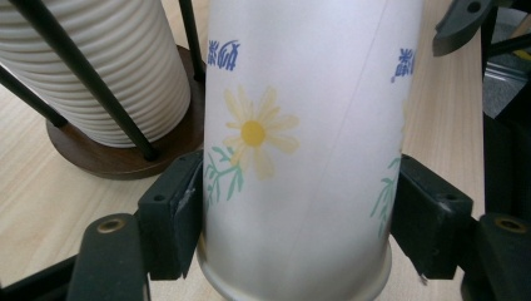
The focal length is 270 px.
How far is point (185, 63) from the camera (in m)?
0.193
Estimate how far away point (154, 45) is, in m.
0.124
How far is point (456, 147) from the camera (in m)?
0.192
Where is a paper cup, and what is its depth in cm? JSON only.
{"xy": [311, 63], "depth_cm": 4.8}
